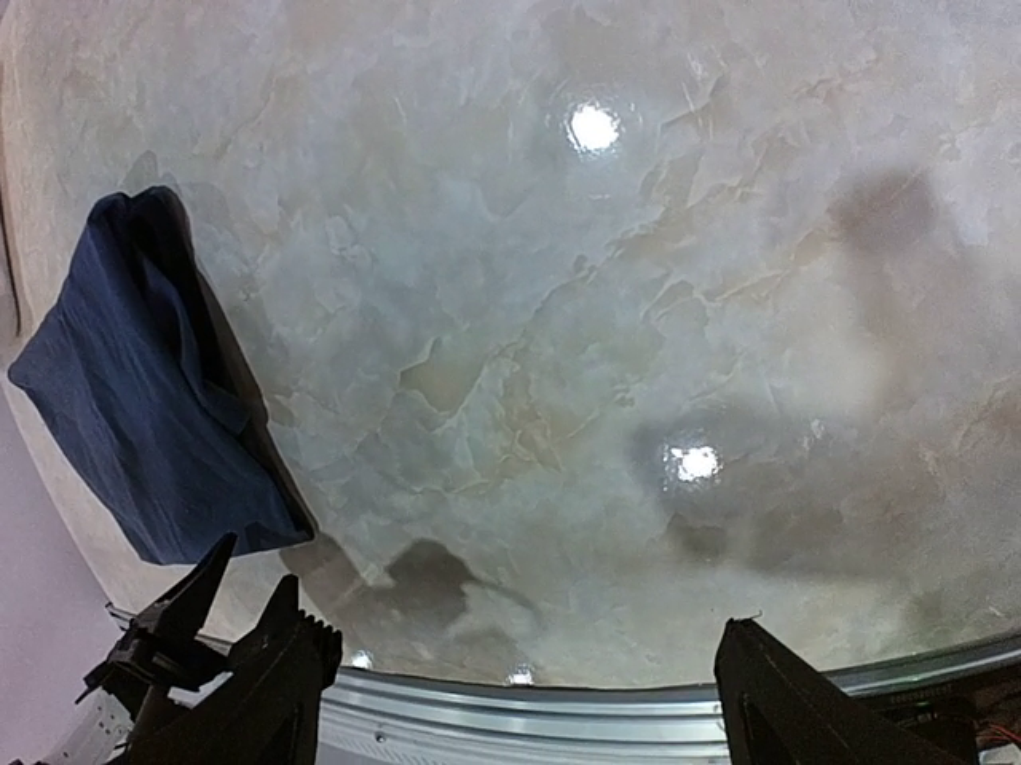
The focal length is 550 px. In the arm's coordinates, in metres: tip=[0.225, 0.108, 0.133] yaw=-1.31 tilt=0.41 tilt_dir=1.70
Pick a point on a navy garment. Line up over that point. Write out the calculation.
Navy garment: at (122, 373)
Where the gripper would land: (645, 406)
Offset right in the picture ≈ -0.303 m
Offset up in the picture ≈ -0.011 m (as if seen from straight overhead; perspective puts the point's pixel above the landing spot)
Picture right, in the arm's axes = (cos(yaw), sin(yaw)) = (cos(-1.31), sin(-1.31)) = (0.258, -0.966)
Picture up, in the arm's axes = (-sin(yaw), cos(yaw)) = (0.966, 0.258)
Move = offset right * picture right + offset up * picture up = -0.303 * (0.258, -0.966) + (-0.011) * (0.966, 0.258) = (-0.089, 0.290) m
New position = tip + move = (0.225, 0.108) + (-0.089, 0.290) = (0.136, 0.398) m
Distance to move = sqrt((-0.089)^2 + 0.290^2) = 0.303 m
Lined up already (within 0.02 m)? 0.303 >= 0.02, so no
